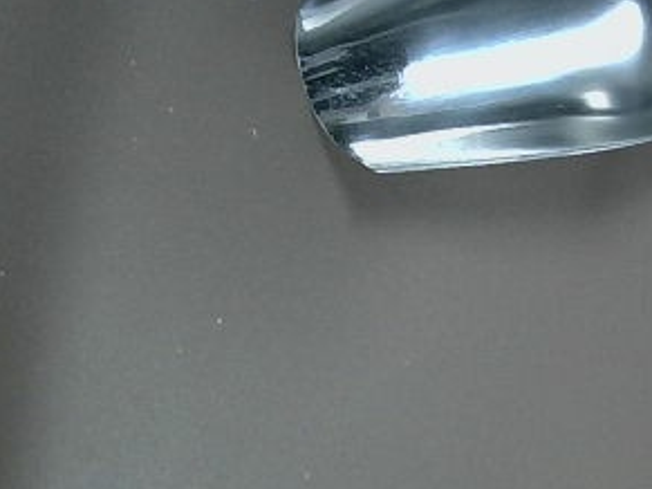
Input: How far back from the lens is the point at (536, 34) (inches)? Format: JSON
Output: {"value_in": 12.8}
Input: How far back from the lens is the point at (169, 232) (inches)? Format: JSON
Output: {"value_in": 13.6}
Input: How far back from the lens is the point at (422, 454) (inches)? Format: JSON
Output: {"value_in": 14.0}
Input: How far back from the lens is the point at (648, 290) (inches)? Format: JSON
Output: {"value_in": 14.1}
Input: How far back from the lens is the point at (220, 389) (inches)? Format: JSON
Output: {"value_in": 13.7}
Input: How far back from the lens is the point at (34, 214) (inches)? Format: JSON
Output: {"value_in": 13.5}
